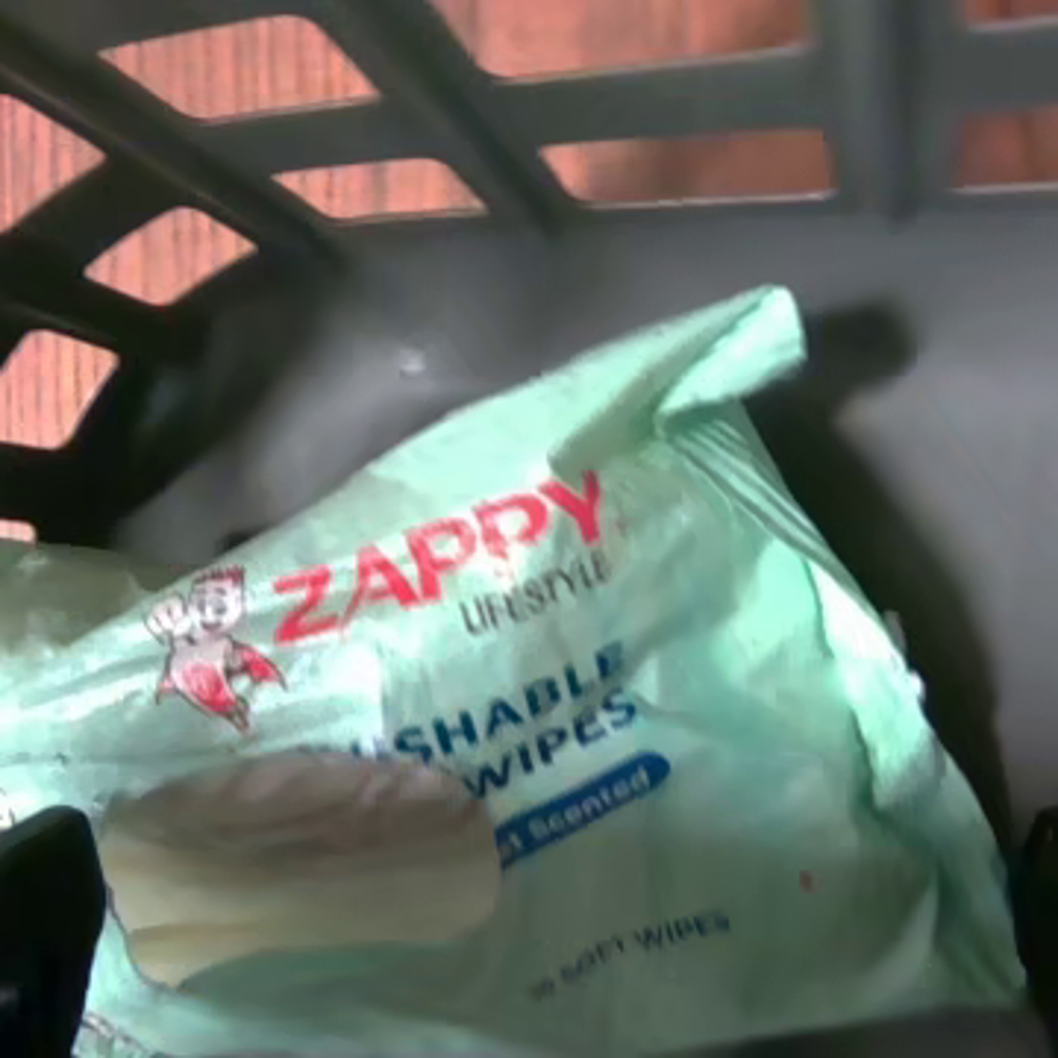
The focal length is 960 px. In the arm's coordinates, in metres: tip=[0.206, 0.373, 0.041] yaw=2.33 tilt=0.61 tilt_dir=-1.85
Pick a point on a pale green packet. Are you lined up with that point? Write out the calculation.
Pale green packet: pixel (556, 612)
Going straight down, the gripper lands at: (538, 867)
Error right in the picture ≈ 0.006 m
Error up in the picture ≈ 0.026 m
Picture right, in the arm's axes = (cos(yaw), sin(yaw)) = (cos(2.33), sin(2.33)) = (-0.688, 0.725)
Picture up, in the arm's axes = (-sin(yaw), cos(yaw)) = (-0.725, -0.688)
Move = error right × picture right + error up × picture up = 0.006 × (-0.688, 0.725) + 0.026 × (-0.725, -0.688) = (-0.023, -0.014) m
New position = tip + move = (0.206, 0.373) + (-0.023, -0.014) = (0.183, 0.359) m
Distance to move = √((-0.023)² + (-0.014)²) = 0.027 m
Lined up (within 0.02 m)? 0.027 ≥ 0.02, so no
